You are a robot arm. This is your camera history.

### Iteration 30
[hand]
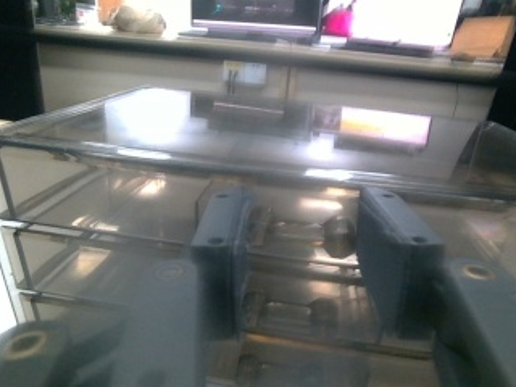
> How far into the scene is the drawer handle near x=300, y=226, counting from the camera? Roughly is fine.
10 centimetres
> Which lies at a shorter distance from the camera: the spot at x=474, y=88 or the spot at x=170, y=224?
the spot at x=170, y=224
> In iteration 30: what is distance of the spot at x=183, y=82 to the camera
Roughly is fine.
146 centimetres

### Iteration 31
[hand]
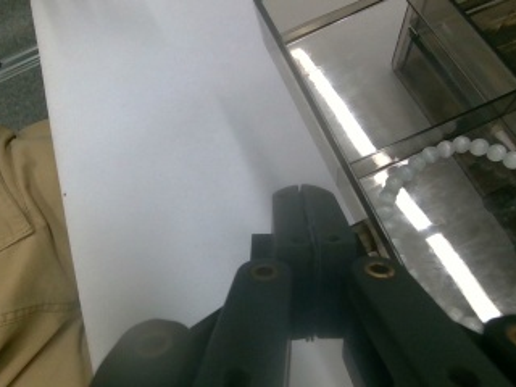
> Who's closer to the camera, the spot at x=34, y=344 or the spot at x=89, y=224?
the spot at x=89, y=224

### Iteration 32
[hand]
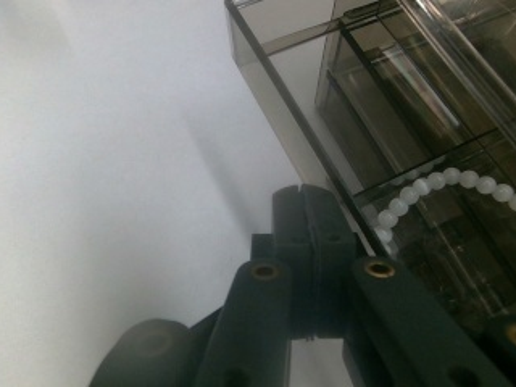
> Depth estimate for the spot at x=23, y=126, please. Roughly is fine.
22 centimetres
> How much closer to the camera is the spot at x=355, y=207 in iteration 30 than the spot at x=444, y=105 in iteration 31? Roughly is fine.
9 centimetres
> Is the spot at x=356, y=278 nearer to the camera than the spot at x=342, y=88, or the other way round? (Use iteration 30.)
the spot at x=356, y=278
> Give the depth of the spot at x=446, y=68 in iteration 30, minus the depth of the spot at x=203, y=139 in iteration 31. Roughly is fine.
100 centimetres
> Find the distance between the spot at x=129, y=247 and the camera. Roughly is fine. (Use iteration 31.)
20 centimetres
